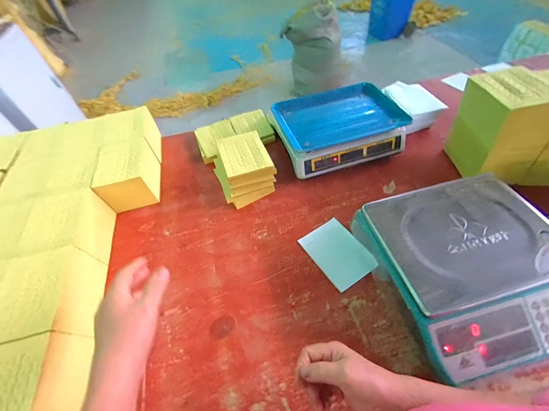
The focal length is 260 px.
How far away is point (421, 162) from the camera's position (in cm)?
74.4

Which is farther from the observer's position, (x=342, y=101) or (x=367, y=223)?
(x=342, y=101)

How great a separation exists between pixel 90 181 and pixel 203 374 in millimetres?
504

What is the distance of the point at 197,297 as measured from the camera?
547 mm

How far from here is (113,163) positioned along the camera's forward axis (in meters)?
0.66

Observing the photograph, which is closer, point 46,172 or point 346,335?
point 346,335

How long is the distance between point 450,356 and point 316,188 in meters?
0.45

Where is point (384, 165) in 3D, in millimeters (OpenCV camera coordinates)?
(313, -113, 741)

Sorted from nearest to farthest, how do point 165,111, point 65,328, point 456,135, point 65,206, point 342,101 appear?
point 65,328 < point 65,206 < point 456,135 < point 342,101 < point 165,111

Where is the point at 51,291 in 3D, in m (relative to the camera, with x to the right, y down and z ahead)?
(-0.386, 0.148, 0.452)

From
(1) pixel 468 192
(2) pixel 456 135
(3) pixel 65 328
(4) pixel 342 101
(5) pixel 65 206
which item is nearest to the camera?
(3) pixel 65 328

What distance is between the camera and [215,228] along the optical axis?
2.123 ft

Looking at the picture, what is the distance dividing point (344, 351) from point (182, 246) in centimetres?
42.6

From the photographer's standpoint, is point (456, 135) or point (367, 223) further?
point (456, 135)

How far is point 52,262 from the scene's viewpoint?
0.49 meters

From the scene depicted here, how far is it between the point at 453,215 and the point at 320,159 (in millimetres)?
314

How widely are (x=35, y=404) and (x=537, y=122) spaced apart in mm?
1012

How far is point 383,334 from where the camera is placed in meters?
0.47

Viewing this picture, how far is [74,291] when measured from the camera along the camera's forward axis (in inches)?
19.15

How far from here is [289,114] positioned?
0.75 meters

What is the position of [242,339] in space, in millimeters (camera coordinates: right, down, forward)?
(-60, 250, 488)

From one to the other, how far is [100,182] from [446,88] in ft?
3.79

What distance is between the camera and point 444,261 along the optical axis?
448mm
